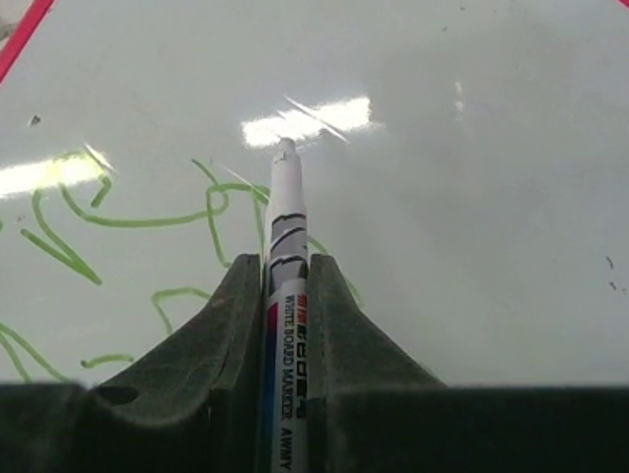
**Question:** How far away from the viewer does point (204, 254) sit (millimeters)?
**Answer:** roughly 238mm

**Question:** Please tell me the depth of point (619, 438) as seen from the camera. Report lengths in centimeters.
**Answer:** roughly 3.3cm

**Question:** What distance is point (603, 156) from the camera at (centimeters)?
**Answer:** roughly 21.4cm

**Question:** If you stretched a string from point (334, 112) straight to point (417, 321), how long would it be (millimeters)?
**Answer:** roughly 79mm

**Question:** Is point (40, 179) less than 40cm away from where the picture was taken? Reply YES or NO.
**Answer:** YES

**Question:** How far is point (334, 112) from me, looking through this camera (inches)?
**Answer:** roughly 8.8in

